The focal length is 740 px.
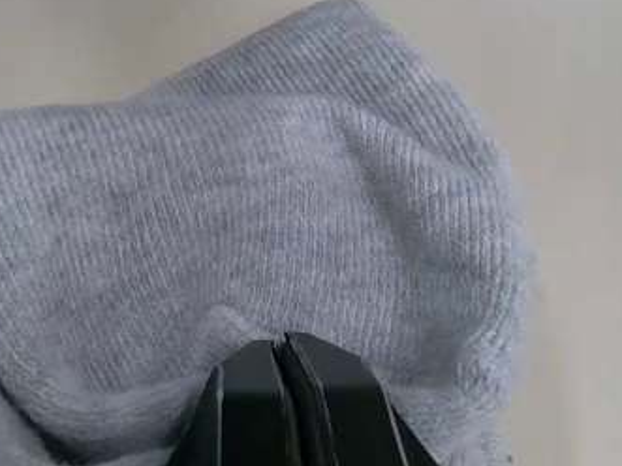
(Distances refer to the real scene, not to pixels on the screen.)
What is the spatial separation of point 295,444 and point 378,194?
5.7 cm

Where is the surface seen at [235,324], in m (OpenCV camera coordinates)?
(-0.011, 0.013, 0.102)

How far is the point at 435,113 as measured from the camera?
0.12m

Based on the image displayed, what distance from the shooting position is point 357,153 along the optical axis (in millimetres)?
120

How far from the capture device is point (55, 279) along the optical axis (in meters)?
0.10

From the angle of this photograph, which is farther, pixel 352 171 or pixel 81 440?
pixel 352 171

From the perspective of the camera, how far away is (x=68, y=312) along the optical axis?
9.9 centimetres

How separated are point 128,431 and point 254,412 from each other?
2.6 cm

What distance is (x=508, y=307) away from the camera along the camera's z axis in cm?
10.2

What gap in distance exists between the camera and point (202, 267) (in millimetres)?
108

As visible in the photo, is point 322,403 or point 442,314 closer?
point 322,403

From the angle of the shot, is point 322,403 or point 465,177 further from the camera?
point 465,177

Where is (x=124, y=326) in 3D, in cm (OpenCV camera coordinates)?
(-2.6, 1.3, 10.2)

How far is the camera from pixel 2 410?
0.09 meters

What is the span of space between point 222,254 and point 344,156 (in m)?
0.03

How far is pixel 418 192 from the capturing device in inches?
4.48

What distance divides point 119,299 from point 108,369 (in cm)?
1.0

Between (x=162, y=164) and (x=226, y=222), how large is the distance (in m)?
0.01

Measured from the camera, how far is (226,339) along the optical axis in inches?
3.92

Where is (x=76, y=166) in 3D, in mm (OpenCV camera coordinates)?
(-35, -10, 109)

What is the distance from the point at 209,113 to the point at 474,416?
2.38 inches
